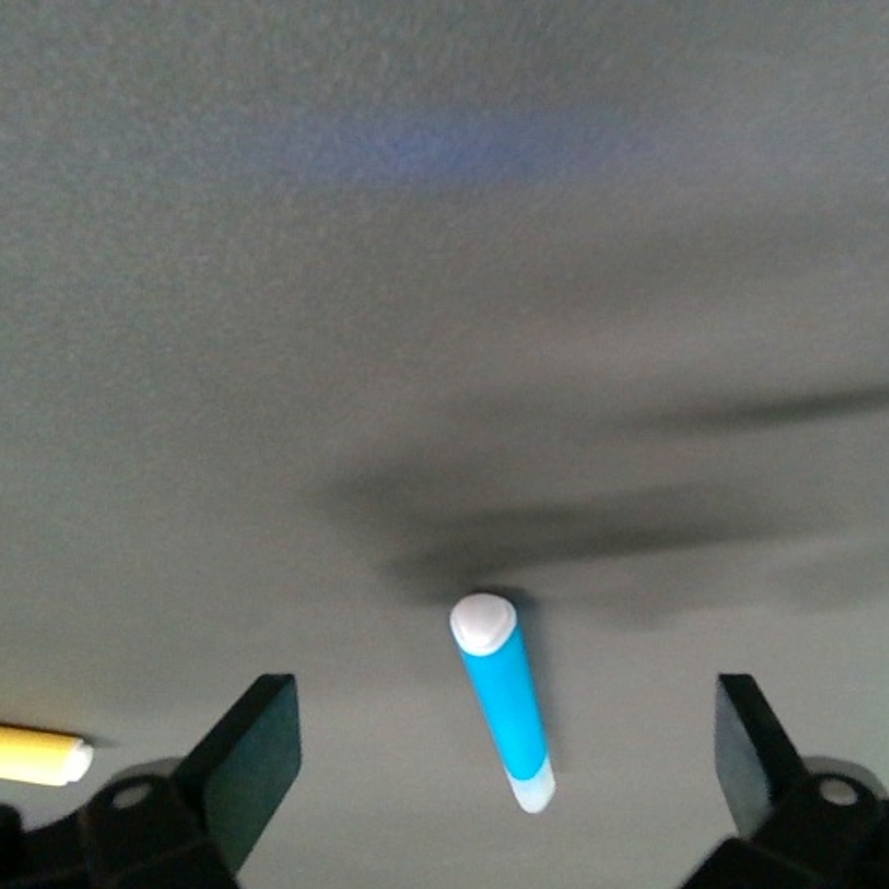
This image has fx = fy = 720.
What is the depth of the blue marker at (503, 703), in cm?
18.6
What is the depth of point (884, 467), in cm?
13.3
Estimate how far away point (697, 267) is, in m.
0.102
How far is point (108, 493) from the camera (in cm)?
14.4
